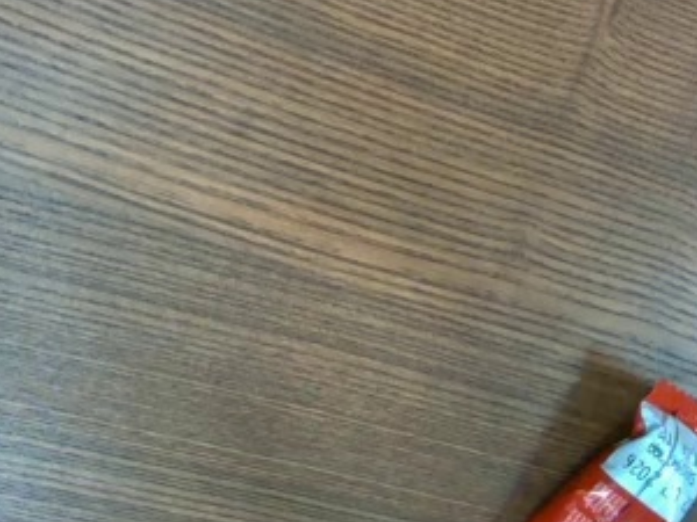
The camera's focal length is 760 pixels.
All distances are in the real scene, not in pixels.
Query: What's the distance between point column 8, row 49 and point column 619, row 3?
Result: 150 mm.
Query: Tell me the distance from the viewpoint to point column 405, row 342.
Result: 195 mm.
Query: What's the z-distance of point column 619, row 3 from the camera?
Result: 193 mm.
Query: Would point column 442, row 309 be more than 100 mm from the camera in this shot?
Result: Yes.
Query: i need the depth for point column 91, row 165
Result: 179 mm.
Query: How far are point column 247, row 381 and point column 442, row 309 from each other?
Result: 53 mm.
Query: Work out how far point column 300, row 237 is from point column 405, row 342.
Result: 38 mm.
